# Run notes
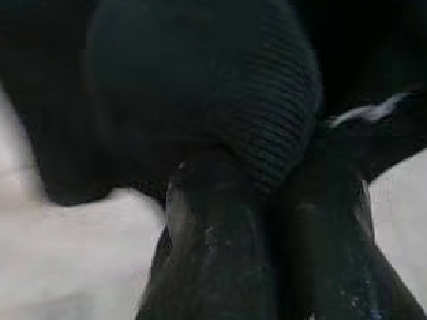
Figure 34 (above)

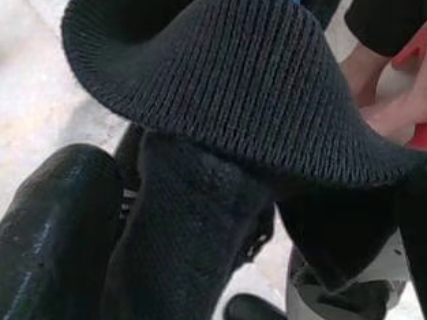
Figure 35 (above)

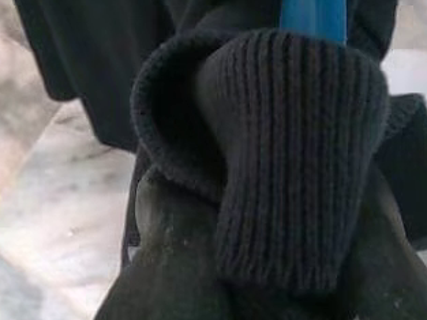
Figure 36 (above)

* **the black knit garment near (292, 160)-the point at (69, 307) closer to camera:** black knit garment near (292, 160)
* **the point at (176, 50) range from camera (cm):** 7
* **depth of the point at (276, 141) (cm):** 6
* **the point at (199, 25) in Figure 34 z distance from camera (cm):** 9
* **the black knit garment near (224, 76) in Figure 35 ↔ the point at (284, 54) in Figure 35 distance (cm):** 1
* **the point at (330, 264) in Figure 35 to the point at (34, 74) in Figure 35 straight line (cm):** 84
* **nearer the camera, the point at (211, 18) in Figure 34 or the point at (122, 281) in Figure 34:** point at (211, 18) in Figure 34
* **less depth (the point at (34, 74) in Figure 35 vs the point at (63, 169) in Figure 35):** point at (63, 169) in Figure 35
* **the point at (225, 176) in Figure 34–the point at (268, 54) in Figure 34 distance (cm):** 2
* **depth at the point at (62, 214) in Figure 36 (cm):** 80
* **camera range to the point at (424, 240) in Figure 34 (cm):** 79
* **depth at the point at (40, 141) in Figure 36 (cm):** 86
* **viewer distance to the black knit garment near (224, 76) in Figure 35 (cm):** 9
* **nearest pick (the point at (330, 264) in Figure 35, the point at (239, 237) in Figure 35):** point at (239, 237) in Figure 35
